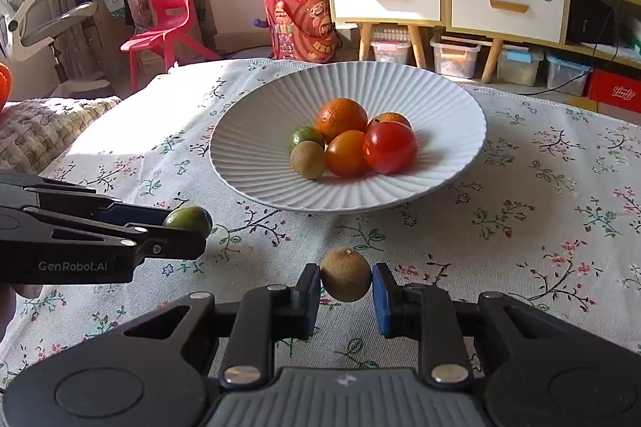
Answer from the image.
Q: Would a rightward swipe starting at the green fruit @ (186, 217), as seen by the camera, head toward the red tomato @ (391, 147)?
A: yes
Q: With +z pointing forward from the camera, does the green fruit @ (186, 217) have the greater z coordinate compared with the small brown fruit @ (346, 273)?
A: yes
Q: The arm sets a ruler down so it separates the small brown fruit @ (346, 273) from the green fruit @ (186, 217). Which side of the ruler is the green fruit @ (186, 217) on in the image, left or right?
A: left
Q: Pulled directly away from the camera, would the red tomato @ (391, 147) lead the way ahead of the small brown fruit @ (346, 273)?
A: yes
Q: If the screen darkens row by row starting at the bottom, which of the green fruit @ (186, 217) or the red tomato @ (391, 147) goes dark first?
A: the green fruit
